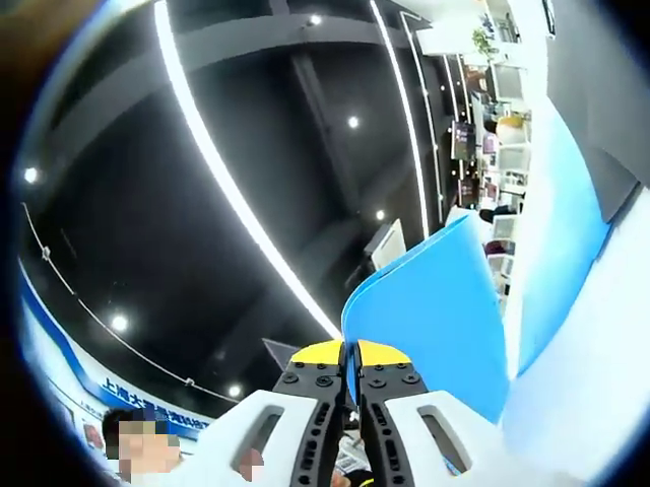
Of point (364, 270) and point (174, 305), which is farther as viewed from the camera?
point (364, 270)

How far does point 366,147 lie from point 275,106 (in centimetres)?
167.7

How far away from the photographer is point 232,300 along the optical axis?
229.9 cm

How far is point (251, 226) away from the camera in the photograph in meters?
1.712

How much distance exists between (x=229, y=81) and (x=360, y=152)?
2.261 metres

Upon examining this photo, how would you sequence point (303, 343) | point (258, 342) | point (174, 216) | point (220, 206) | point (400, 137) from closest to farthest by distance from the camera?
1. point (174, 216)
2. point (220, 206)
3. point (258, 342)
4. point (303, 343)
5. point (400, 137)

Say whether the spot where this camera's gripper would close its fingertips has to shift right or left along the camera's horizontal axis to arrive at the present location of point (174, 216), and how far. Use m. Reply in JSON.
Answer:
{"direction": "left", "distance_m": 1.731}

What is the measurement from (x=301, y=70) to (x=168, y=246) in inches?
106.11

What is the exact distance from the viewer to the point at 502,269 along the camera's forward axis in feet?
9.642

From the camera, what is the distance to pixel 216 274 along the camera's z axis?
6.938 ft

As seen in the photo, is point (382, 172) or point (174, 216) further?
point (382, 172)

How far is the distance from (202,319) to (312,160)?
2.459 m

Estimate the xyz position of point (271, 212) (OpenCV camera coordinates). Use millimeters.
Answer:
(-886, -410, 2449)

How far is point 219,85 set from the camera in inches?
59.83

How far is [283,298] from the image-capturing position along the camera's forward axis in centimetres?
285.0

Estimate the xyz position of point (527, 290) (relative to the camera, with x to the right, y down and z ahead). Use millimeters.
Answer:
(420, 102, 354)

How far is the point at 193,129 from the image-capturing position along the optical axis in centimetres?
109.5

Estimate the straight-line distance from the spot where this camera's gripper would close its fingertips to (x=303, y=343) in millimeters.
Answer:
3558

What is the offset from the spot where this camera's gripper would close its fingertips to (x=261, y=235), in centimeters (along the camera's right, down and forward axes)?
(-75.9, -15.1, 168.1)

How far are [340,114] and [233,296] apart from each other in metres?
2.933

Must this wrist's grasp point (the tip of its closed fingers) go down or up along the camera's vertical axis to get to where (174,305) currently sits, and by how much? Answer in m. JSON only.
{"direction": "down", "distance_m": 0.603}

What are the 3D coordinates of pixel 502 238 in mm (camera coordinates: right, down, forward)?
(2299, -113, 2540)

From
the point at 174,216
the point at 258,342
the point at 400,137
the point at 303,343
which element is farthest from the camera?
the point at 400,137

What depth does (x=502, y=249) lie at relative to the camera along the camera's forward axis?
2818mm

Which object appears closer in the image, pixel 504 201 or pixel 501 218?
pixel 501 218

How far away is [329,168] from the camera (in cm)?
290.6

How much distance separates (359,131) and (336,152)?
63.4cm
